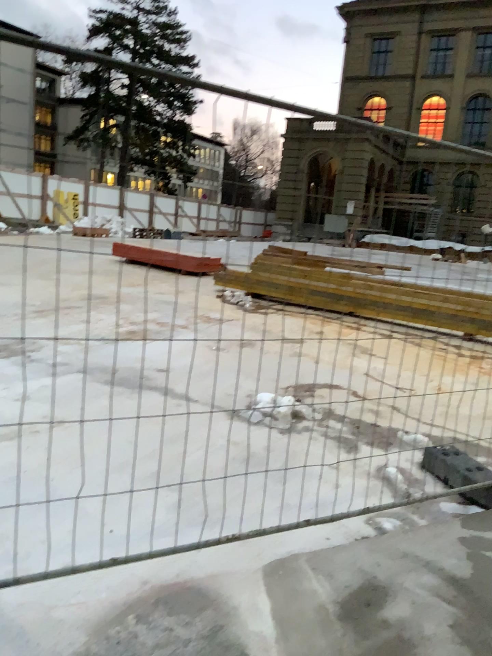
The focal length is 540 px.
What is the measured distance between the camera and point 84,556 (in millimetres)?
2387

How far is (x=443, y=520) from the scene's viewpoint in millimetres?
2959

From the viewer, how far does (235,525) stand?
2.59m

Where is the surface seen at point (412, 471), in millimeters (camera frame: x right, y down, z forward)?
(1094, 984, 3555)

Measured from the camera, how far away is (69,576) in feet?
7.23

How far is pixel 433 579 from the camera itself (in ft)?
7.95

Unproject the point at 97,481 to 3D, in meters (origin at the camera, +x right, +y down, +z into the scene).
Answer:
(-0.79, 0.86, 2.89)

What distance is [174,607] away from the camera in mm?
2143

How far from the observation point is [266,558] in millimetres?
2486

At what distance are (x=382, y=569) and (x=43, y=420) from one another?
2371 millimetres

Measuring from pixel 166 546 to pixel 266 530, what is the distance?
0.52 m

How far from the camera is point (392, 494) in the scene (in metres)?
3.22

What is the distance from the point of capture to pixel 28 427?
11.7 ft

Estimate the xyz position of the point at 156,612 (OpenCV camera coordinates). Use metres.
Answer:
(-0.34, 1.13, 2.11)
